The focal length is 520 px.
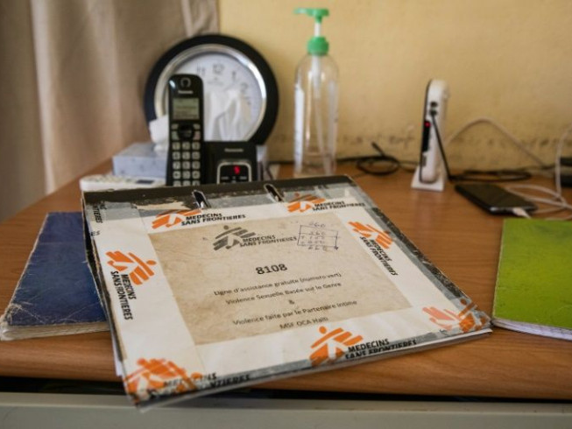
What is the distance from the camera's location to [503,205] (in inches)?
31.0

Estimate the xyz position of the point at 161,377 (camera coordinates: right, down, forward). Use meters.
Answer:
(-0.09, 0.12, 0.38)

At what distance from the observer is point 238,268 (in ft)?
1.64

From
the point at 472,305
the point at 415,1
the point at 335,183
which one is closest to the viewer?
the point at 472,305

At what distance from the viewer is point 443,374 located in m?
0.43

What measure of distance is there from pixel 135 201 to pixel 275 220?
15 cm

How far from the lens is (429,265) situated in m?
0.55

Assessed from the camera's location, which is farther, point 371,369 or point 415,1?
point 415,1

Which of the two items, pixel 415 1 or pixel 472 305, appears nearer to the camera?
pixel 472 305

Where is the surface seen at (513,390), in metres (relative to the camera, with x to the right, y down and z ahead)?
(0.19, 0.15, 0.43)

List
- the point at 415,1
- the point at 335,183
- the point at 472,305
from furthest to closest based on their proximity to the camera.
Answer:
the point at 415,1
the point at 335,183
the point at 472,305

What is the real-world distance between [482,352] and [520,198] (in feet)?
1.47

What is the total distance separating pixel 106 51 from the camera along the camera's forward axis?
3.24ft

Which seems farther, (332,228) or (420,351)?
(332,228)

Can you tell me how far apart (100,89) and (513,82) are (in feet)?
2.58

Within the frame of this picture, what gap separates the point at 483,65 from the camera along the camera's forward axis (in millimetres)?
970

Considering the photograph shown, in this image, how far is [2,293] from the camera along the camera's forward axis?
52 centimetres

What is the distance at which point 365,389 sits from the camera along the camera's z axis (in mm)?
423

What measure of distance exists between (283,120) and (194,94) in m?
0.31

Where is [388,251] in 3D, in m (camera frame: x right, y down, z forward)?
(0.11, 0.04, 0.56)

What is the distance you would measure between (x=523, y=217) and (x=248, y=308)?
51 cm

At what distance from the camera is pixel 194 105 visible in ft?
2.47

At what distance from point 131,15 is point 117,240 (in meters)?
0.62
